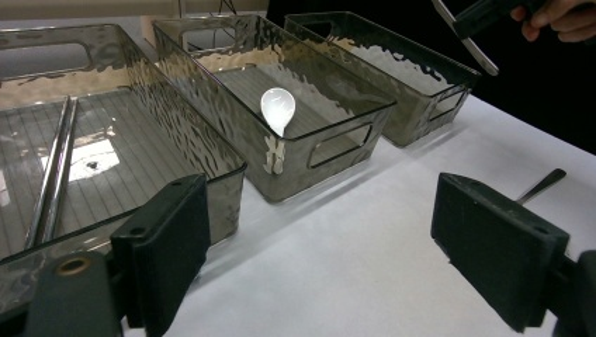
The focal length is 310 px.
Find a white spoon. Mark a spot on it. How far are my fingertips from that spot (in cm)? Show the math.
Where the fingertips would meet: pixel (323, 188), depth ≈ 11.4 cm
White spoon: pixel (279, 103), depth ≈ 37.5 cm
Ahead = object depth − fingertip depth = 37.5 − 11.4 = 26.1 cm
Right of the fingertips ≈ -3.3 cm
Down from the fingertips ≈ -8.8 cm
Straight-line distance = √(ahead² + right² + down²) = √(26.1² + (-3.3)² + (-8.8)²) = 27.7 cm
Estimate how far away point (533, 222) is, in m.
0.068
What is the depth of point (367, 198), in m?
0.311
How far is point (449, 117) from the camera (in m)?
0.439
